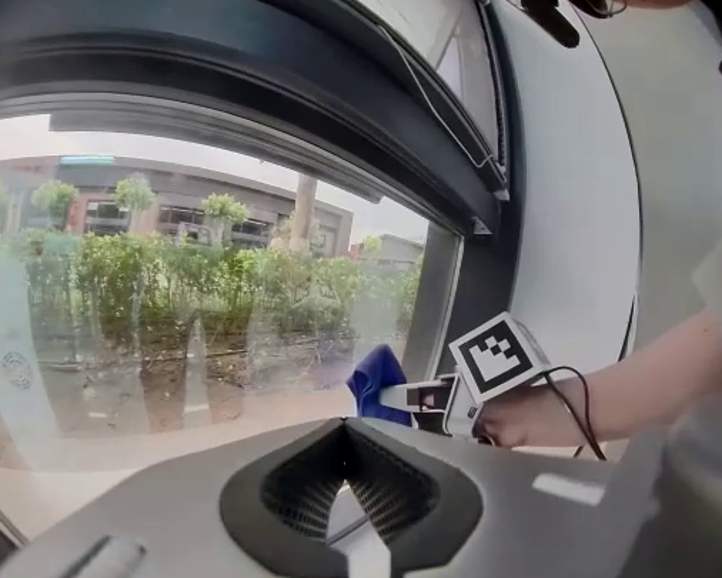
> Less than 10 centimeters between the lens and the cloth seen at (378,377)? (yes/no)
No.
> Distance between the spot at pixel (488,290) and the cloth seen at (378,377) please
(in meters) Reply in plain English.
The distance of the spot at pixel (488,290) from the cloth seen at (378,377) is about 0.321 meters.
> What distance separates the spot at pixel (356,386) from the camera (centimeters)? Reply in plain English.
Looking through the camera, the spot at pixel (356,386) is about 27.4 centimeters away.
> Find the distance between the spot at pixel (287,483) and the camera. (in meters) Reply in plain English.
The z-distance from the camera to the spot at pixel (287,483) is 0.054 meters.
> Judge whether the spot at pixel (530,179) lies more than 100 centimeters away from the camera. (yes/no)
No.
